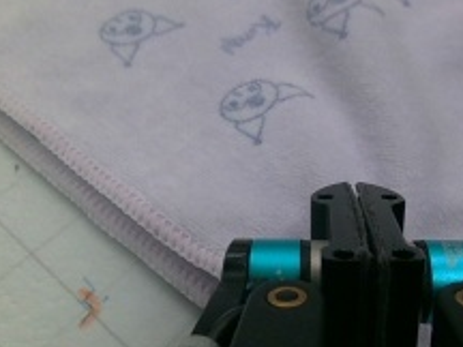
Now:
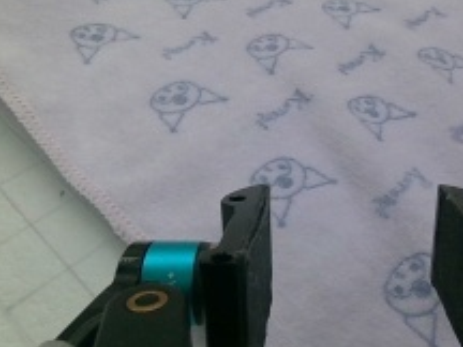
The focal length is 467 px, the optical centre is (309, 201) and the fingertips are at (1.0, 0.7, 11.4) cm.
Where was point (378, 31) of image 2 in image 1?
out of view
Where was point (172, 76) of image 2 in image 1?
[122, 4]
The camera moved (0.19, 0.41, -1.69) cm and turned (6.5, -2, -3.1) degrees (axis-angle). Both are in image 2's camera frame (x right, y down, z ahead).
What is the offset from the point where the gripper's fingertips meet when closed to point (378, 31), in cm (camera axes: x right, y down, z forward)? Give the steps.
Match in image 1: out of view, so can't triangulate
Depth ≈ 23.6 cm
Right of the camera = (x - centre x) × depth / focal length = (378 - 309) × 23.6 / 467 = 3.5 cm
Down from the camera = (y - centre y) × depth / focal length = (31 - 201) × 23.6 / 467 = -8.6 cm
From the fingertips = (right, down, depth) - fingertips = (3.5, -8.6, 23.6) - (1.0, 0.7, 11.4) = (2.5, -9.3, 12.2) cm
Would closing now pinch that exact spot? no
